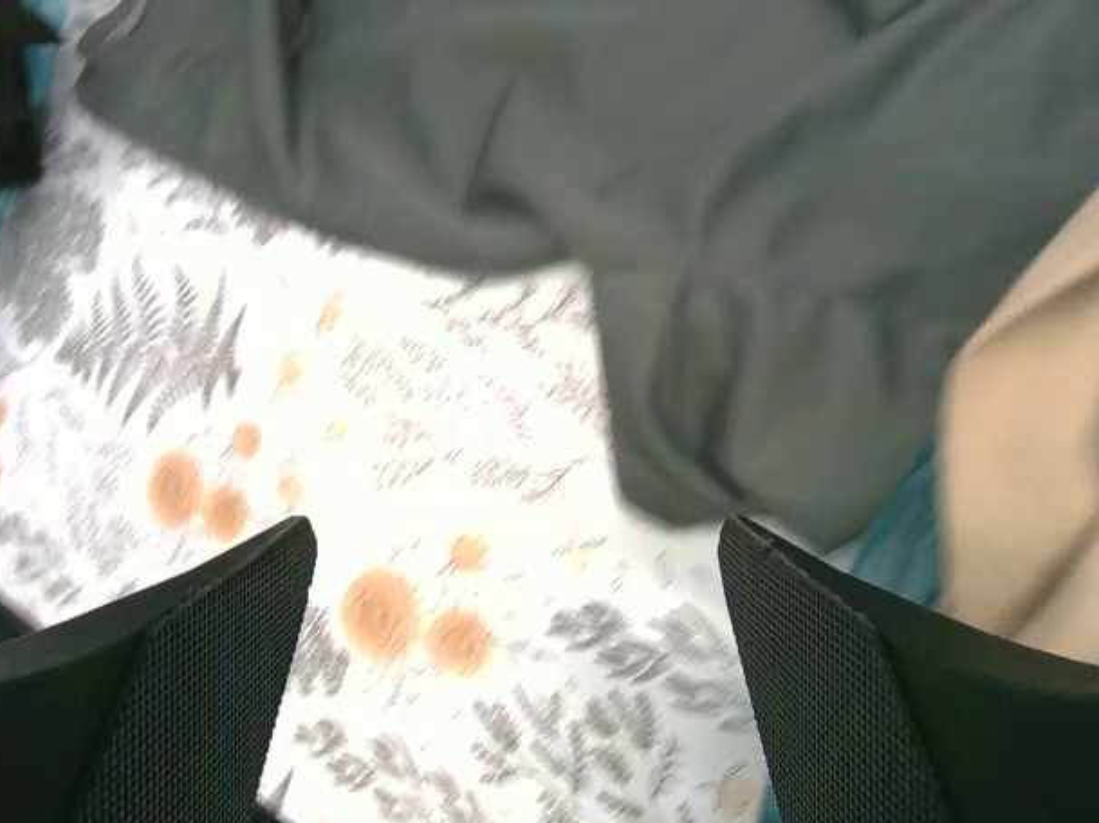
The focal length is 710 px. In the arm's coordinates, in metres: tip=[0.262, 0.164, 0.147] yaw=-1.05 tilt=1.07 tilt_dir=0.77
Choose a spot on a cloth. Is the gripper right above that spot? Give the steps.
Cloth: pixel (1020, 401)
Going straight down, the gripper lands at: (660, 536)
Error right in the image ≈ 0.094 m
Error up in the image ≈ 0.023 m
Image right, in the arm's axes = (cos(yaw), sin(yaw)) = (cos(-1.05), sin(-1.05)) = (0.498, -0.867)
Image up, in the arm's axes = (-sin(yaw), cos(yaw)) = (0.867, 0.498)
Move = error right × image right + error up × image up = 0.094 × (0.498, -0.867) + 0.023 × (0.867, 0.498) = (0.067, -0.070) m
Goal = tip + move = (0.262, 0.164) + (0.067, -0.070) = (0.329, 0.094) m
Length of the move = √(0.067² + (-0.070)²) = 0.097 m
Lined up (within 0.02 m)? 0.097 ≥ 0.02, so no
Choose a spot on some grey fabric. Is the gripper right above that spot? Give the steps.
Grey fabric: pixel (800, 190)
Going straight down, the gripper lands at: (660, 536)
Error right in the image ≈ 0.055 m
Error up in the image ≈ 0.124 m
Image right, in the arm's axes = (cos(yaw), sin(yaw)) = (cos(-1.05), sin(-1.05)) = (0.498, -0.867)
Image up, in the arm's axes = (-sin(yaw), cos(yaw)) = (0.867, 0.498)
Move = error right × image right + error up × image up = 0.055 × (0.498, -0.867) + 0.124 × (0.867, 0.498) = (0.135, 0.014) m
Goal = tip + move = (0.262, 0.164) + (0.135, 0.014) = (0.397, 0.178) m
Length of the move = √(0.135² + 0.014²) = 0.136 m
Lined up (within 0.02 m)? 0.136 ≥ 0.02, so no
